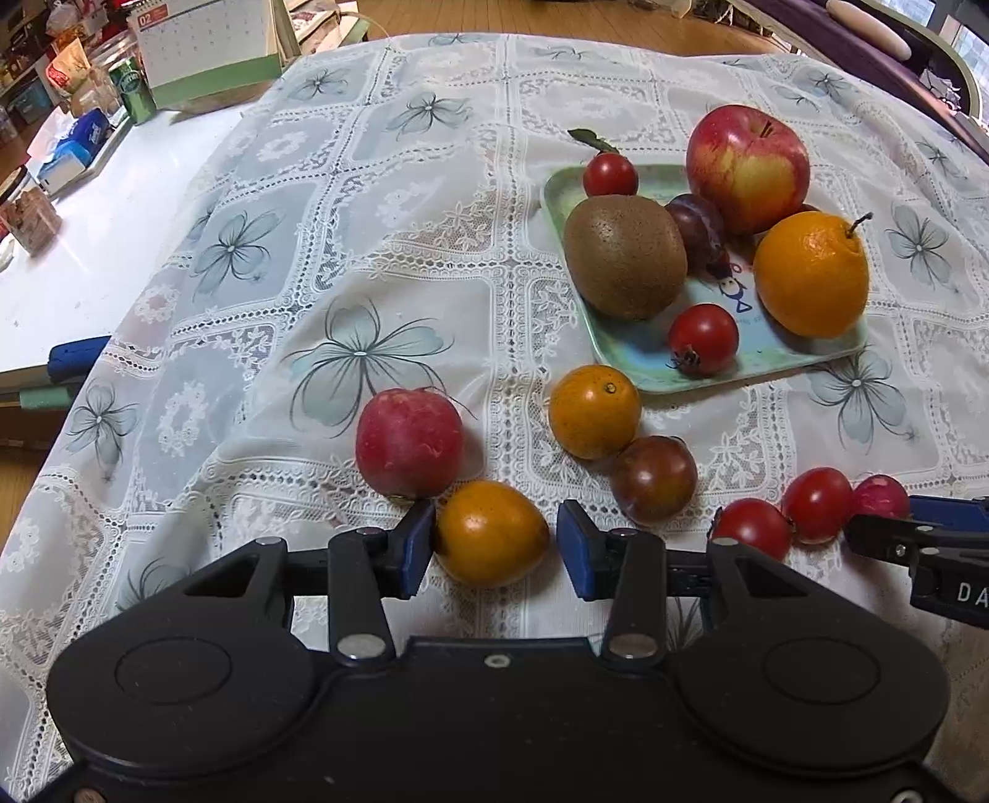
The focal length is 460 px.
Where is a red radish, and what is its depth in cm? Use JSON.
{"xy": [408, 442], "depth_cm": 15.6}
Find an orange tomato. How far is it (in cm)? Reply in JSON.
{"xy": [489, 532], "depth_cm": 14.3}
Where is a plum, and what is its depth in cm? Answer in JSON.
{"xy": [696, 223], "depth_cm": 21.6}
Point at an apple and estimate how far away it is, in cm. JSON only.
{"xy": [747, 166], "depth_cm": 19.4}
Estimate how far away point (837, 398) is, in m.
0.204
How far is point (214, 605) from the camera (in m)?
0.060
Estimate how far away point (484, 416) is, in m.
0.191
